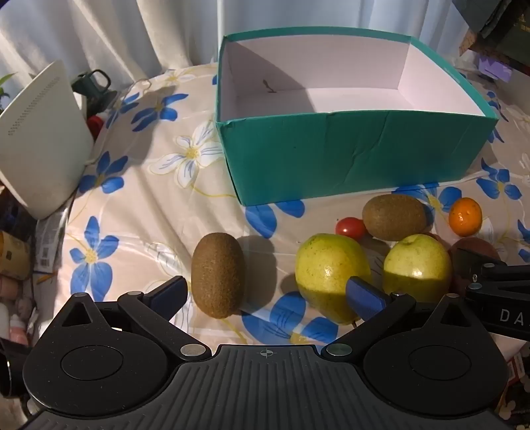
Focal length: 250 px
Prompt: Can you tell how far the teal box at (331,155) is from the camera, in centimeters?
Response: About 19.4 centimeters from the camera.

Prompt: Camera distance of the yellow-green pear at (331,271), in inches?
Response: Approximately 6.3 inches.

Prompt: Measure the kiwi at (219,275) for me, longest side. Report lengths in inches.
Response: Around 2.8 inches long.

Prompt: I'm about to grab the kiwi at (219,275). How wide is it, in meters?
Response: My estimate is 0.044 meters.

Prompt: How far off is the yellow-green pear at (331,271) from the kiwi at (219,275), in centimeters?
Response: Just about 8.3 centimeters.

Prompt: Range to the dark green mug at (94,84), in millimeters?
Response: Roughly 382 millimeters.

